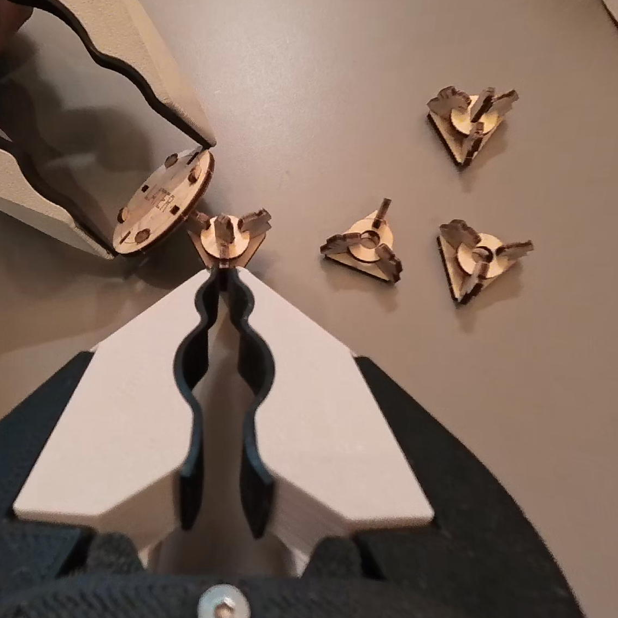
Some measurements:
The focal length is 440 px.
Input: So how far away from us is the point at [162, 1] in this picture?
Output: 206 mm.
Input: Would the point at [160, 231] be farther from the viewpoint than the point at [114, 154]? Return a boolean.
Output: False
Input: The point at [260, 431] and the point at [18, 82]: which one is nearer to the camera?
Output: The point at [260, 431].
Input: What is the distance between the camera and the point at [484, 145]?
Output: 201 mm.
Input: Camera distance of the point at [362, 316]?
Output: 182 mm.
